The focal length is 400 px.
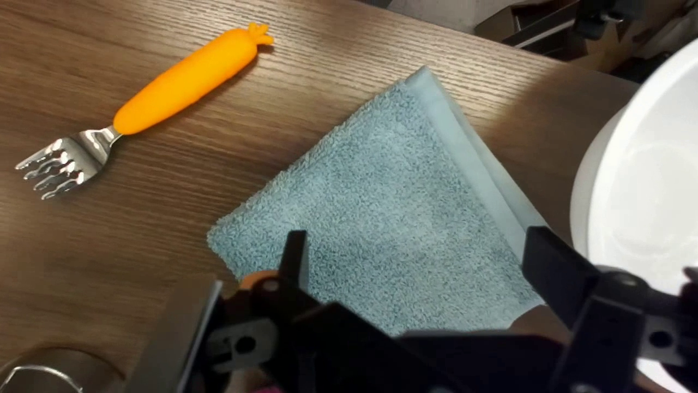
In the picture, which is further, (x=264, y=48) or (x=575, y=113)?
(x=575, y=113)

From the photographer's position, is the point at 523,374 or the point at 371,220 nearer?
the point at 523,374

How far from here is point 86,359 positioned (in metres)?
0.252

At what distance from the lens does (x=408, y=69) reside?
25.7 centimetres

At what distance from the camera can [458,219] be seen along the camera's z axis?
25.2 centimetres

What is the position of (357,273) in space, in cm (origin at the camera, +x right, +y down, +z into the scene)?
(0.5, 4.8, 25.6)

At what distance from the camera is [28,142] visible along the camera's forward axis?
23.4 cm

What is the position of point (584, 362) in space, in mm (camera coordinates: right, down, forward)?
(45, 31, 76)

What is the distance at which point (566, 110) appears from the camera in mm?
275

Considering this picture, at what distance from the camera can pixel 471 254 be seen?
10.16 inches

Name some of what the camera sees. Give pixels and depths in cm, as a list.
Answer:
- metal pot (68, 364): 24.4 cm
- worktop (163, 219): 24.9 cm
- carrot-handled fork (144, 112): 22.4 cm
- white bowl (648, 202): 28.6 cm
- folded teal cloth (381, 196): 24.8 cm

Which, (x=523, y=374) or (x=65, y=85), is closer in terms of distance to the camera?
(x=523, y=374)

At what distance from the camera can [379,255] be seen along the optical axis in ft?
0.838

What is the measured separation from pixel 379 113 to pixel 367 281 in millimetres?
106

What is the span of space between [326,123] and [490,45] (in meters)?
0.120

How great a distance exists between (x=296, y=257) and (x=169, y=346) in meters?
0.051

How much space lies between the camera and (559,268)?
138mm

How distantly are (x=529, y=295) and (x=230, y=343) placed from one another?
8.68 inches
